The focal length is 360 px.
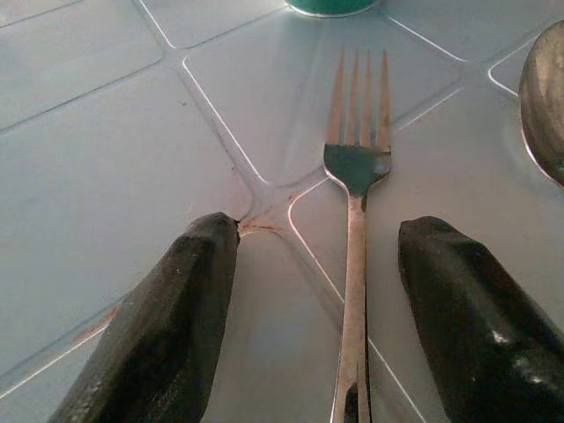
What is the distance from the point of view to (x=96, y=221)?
4.48 inches

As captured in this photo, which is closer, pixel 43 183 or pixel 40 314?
pixel 40 314

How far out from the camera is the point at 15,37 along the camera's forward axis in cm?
19.2

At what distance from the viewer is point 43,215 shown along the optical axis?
4.61 inches

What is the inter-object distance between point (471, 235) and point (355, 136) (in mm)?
50

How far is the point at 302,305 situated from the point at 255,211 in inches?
1.30

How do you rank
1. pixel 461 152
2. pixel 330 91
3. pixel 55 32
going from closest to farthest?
pixel 461 152
pixel 330 91
pixel 55 32

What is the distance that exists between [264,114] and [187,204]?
0.156 ft

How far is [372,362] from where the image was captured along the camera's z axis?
8.4cm

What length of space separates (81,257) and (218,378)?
5.6 centimetres

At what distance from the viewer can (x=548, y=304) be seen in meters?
0.086

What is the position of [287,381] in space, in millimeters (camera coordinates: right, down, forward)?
(1, 42, 85)

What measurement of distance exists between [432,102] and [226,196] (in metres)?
0.085

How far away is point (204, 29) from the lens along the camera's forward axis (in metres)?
0.178

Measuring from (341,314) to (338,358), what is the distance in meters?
0.011

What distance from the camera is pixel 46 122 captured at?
14.5 cm

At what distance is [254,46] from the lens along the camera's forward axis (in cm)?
16.5

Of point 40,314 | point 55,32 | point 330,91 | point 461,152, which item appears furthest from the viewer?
point 55,32

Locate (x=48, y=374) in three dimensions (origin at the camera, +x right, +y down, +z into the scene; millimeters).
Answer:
(-58, 42, 88)

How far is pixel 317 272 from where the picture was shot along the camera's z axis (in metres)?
0.099

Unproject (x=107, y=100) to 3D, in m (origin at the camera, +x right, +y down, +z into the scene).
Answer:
(-0.074, -0.045, 0.150)

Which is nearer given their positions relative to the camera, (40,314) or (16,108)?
(40,314)

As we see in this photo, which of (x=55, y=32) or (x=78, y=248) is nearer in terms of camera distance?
(x=78, y=248)
